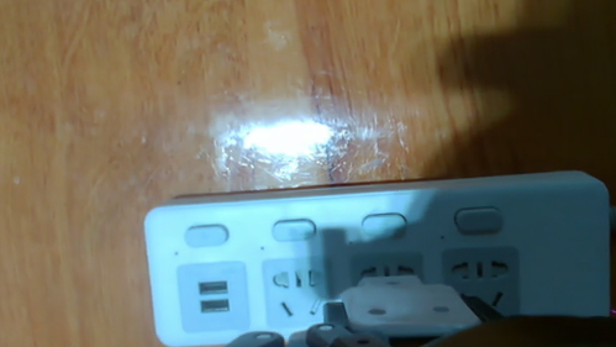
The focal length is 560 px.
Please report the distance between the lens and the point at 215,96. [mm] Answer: 290mm.
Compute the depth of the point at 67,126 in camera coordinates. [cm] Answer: 29.9cm.
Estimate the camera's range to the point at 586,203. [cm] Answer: 24.9cm.
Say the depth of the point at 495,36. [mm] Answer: 275mm.
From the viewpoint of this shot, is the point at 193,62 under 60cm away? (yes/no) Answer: Yes.
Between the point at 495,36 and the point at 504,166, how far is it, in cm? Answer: 6.4cm.
